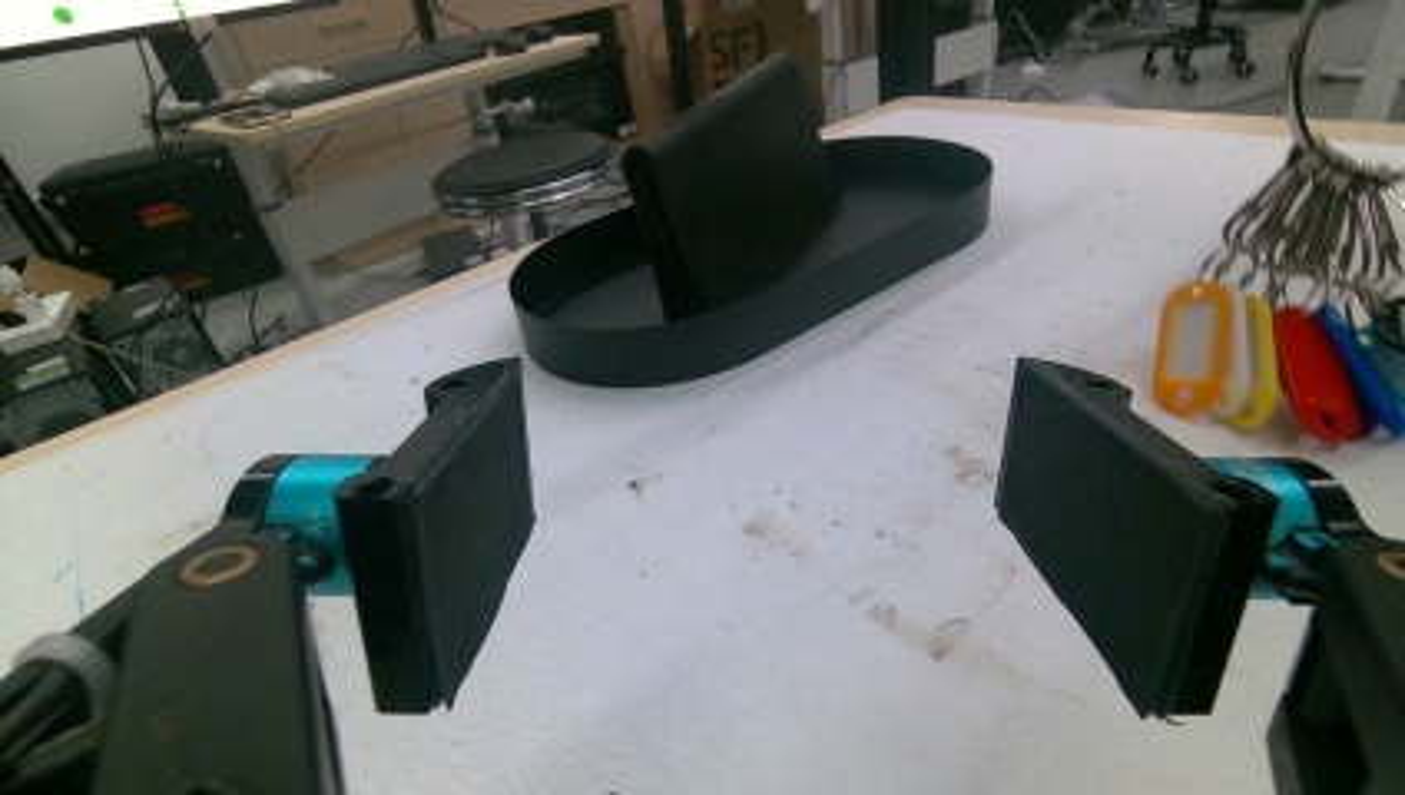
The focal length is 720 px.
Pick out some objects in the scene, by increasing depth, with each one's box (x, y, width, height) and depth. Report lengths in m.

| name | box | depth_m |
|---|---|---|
| blue key tag | [1319, 305, 86, 132] | 0.223 |
| red key tag | [1272, 308, 90, 133] | 0.232 |
| yellow key tag | [1226, 295, 56, 136] | 0.233 |
| yellow key tag | [1153, 282, 80, 132] | 0.262 |
| black wallet | [623, 53, 219, 265] | 0.350 |
| black oval tray | [510, 136, 484, 252] | 0.403 |
| round black stool | [431, 132, 185, 106] | 1.121 |
| black keyboard | [262, 30, 258, 79] | 1.452 |
| cardboard box | [0, 255, 113, 56] | 2.003 |
| black storage case | [40, 142, 242, 156] | 2.178 |

